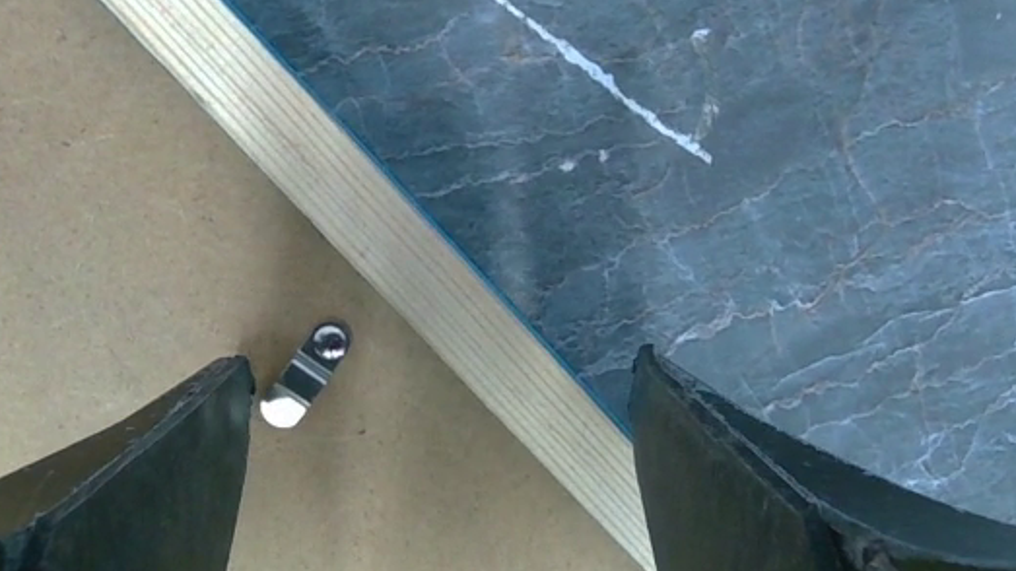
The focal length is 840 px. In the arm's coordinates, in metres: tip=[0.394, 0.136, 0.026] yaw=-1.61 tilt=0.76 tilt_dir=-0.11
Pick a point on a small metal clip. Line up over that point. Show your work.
Small metal clip: at (317, 358)
Spot straight below the gripper: (437, 366)
Offset right in the picture: about -0.022 m
Offset up in the picture: about 0.001 m
Picture right, in the arm's axes = (cos(yaw), sin(yaw)) = (cos(-1.61), sin(-1.61)) = (-0.039, -0.999)
Picture up, in the arm's axes = (-sin(yaw), cos(yaw)) = (0.999, -0.039)
Move = offset right * picture right + offset up * picture up = -0.022 * (-0.039, -0.999) + 0.001 * (0.999, -0.039) = (0.002, 0.022) m
New position = tip + move = (0.394, 0.136) + (0.002, 0.022) = (0.396, 0.158) m
Length of the move = sqrt(0.002^2 + 0.022^2) = 0.022 m
Lined up before the move (within 0.02 m)? 0.022 >= 0.02, so no
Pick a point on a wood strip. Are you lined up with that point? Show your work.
Wood strip: at (449, 303)
Spot straight below the gripper: (437, 366)
Offset right in the picture: about 0.002 m
Offset up in the picture: about 0.012 m
Picture right, in the arm's axes = (cos(yaw), sin(yaw)) = (cos(-1.61), sin(-1.61)) = (-0.039, -0.999)
Picture up, in the arm's axes = (-sin(yaw), cos(yaw)) = (0.999, -0.039)
Move = offset right * picture right + offset up * picture up = 0.002 * (-0.039, -0.999) + 0.012 * (0.999, -0.039) = (0.012, -0.002) m
New position = tip + move = (0.394, 0.136) + (0.012, -0.002) = (0.406, 0.134) m
Length of the move = sqrt(0.012^2 + (-0.002)^2) = 0.012 m
Lined up (within 0.02 m)? 0.012 < 0.02, so yes
